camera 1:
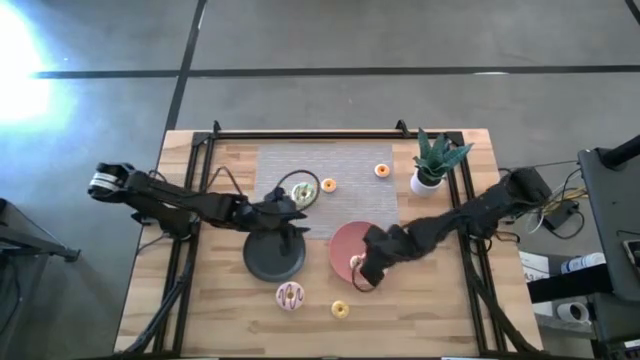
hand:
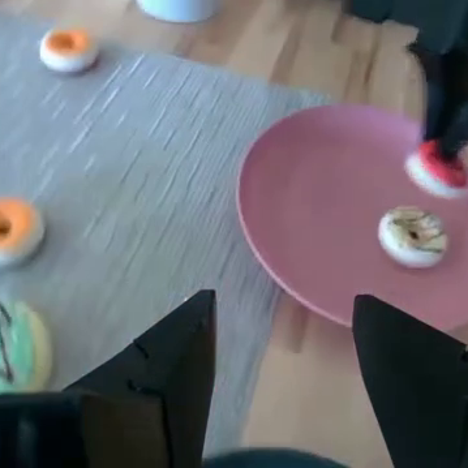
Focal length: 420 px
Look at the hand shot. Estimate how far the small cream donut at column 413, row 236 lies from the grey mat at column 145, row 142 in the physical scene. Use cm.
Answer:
22.1
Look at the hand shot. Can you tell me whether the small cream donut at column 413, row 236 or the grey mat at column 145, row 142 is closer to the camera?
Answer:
small cream donut
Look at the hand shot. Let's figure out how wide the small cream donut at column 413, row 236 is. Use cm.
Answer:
4.8
